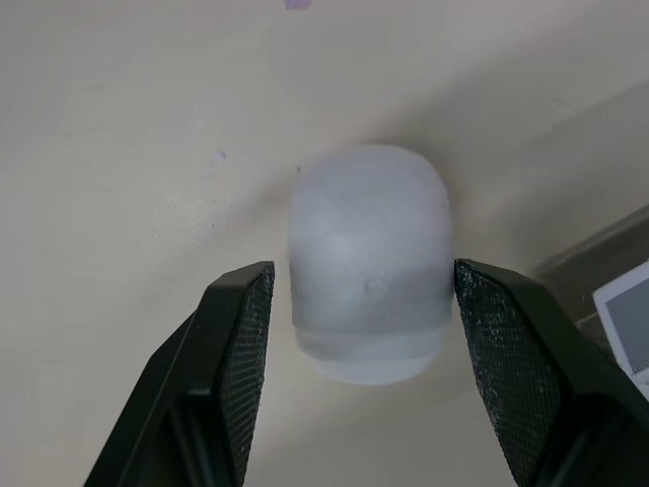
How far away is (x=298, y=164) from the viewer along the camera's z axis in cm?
12.4

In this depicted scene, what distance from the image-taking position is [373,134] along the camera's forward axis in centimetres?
11.9

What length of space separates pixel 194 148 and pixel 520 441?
11.5cm

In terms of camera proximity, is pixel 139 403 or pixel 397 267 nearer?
pixel 139 403

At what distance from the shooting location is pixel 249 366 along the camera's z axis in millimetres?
75

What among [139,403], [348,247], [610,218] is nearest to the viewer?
[139,403]

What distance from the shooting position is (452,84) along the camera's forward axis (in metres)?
0.12

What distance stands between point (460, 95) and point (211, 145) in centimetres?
7.8

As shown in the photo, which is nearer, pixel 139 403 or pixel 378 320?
pixel 139 403

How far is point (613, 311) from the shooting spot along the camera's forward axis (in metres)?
0.10

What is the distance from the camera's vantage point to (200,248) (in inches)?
5.19

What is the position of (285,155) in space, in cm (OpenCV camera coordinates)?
(-1.3, -2.8, 12.4)

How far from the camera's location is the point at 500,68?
4.56 inches

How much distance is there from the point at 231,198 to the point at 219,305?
0.06m

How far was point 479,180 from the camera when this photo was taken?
121 mm

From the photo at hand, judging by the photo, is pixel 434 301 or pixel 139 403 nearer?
pixel 139 403

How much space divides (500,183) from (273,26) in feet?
0.27

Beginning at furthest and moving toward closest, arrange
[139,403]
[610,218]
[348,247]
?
[610,218] → [348,247] → [139,403]

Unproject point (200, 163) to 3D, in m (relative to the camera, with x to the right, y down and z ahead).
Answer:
(-0.040, -0.026, 0.127)

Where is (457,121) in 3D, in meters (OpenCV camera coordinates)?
(0.039, -0.037, 0.118)

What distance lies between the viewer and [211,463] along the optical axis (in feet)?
0.21

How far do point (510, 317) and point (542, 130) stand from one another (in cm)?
7.4
